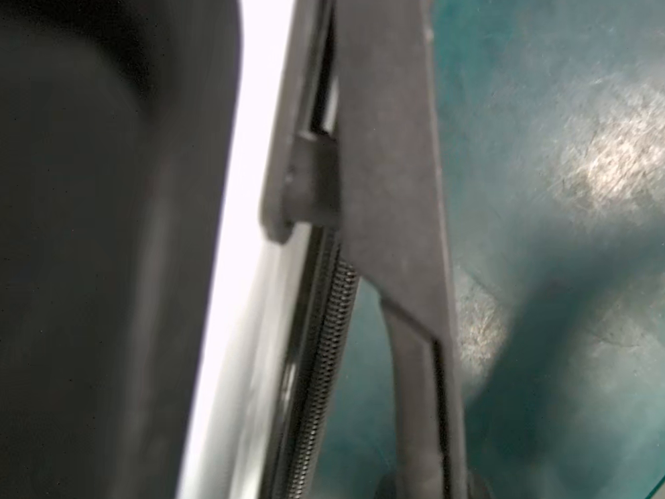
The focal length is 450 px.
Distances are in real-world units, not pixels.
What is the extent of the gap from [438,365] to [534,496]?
27.7 cm

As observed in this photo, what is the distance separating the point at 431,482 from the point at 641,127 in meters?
0.221

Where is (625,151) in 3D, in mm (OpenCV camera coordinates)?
(155, -49, 210)

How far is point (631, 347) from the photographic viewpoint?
238mm

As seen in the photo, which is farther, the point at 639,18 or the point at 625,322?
the point at 625,322

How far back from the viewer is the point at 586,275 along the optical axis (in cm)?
23.1

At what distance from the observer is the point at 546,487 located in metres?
0.271

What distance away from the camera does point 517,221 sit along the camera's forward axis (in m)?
0.228

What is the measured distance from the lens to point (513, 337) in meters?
0.247

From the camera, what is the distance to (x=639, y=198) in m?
0.215

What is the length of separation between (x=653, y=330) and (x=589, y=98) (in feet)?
0.446

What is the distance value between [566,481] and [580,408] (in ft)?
0.170

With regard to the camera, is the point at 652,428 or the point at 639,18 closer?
the point at 639,18

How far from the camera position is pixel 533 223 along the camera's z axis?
0.227m

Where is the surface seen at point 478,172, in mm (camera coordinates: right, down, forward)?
(77, -38, 224)

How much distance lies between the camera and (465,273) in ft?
0.787

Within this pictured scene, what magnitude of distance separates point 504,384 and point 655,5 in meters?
0.207

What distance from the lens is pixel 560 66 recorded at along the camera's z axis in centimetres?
20.4

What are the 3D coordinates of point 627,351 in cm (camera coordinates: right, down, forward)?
(17.7, 5.8, 23.9)

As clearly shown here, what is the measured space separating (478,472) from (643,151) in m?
0.206
